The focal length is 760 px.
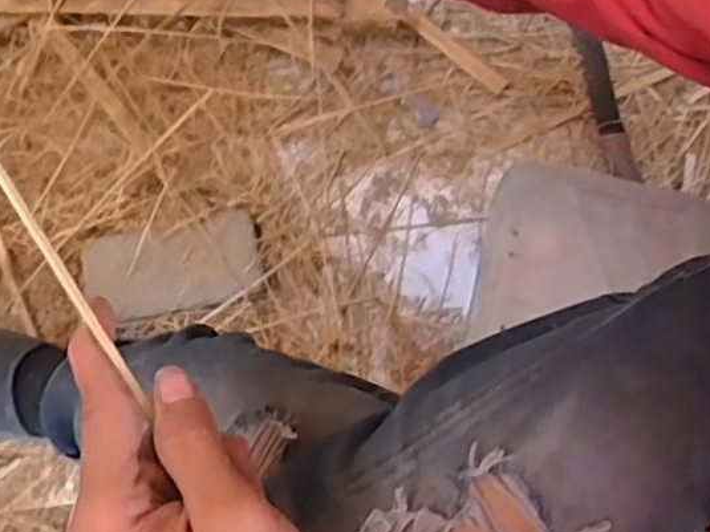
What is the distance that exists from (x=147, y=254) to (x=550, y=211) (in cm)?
46.3

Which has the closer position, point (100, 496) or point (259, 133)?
point (100, 496)

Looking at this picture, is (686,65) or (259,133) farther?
(259,133)

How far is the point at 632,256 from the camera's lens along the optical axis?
673 millimetres

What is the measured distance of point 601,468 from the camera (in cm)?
37.7

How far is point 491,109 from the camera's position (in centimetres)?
98.2

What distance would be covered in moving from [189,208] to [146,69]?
0.23m

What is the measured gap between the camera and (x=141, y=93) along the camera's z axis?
97.4 centimetres

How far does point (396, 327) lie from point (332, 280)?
0.10 meters

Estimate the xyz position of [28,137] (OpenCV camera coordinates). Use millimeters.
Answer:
(-407, -161, 946)

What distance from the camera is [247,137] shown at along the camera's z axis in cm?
96.9

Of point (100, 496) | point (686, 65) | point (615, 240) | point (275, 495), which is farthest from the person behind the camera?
point (615, 240)

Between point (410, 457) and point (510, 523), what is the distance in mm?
54

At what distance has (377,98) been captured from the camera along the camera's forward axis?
38.41 inches

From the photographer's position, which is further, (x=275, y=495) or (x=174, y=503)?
(x=275, y=495)

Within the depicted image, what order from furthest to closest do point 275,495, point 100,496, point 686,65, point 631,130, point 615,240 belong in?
point 631,130
point 615,240
point 686,65
point 275,495
point 100,496

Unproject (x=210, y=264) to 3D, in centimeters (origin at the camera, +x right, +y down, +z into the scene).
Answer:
(-16.9, -0.2, 88.9)

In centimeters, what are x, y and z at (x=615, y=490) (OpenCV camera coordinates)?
(12.7, 10.9, 37.5)

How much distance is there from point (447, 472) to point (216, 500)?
0.440ft

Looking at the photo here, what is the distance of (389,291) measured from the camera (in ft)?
3.12

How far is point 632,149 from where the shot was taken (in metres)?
0.97

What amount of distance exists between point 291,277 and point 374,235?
0.387 feet

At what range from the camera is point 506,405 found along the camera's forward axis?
389mm
